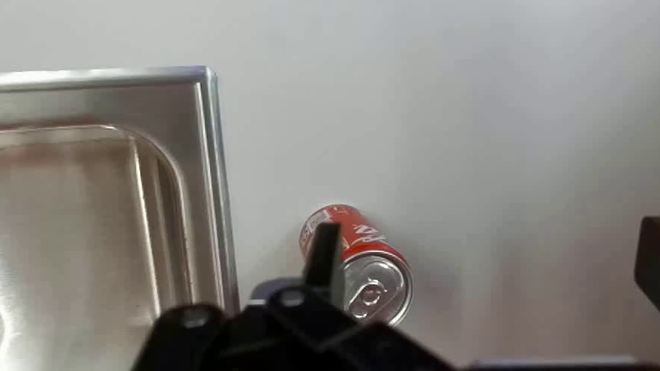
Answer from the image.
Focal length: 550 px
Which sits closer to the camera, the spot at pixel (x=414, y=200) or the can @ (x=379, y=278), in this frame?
The can @ (x=379, y=278).
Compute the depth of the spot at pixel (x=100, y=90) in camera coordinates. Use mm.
366 millimetres.
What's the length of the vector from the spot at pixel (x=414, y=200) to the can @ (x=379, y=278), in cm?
11.1 centimetres.
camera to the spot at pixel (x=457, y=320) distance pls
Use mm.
462 millimetres.
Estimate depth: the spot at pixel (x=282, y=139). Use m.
0.398 metres.
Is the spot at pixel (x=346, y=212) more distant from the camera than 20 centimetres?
Yes.
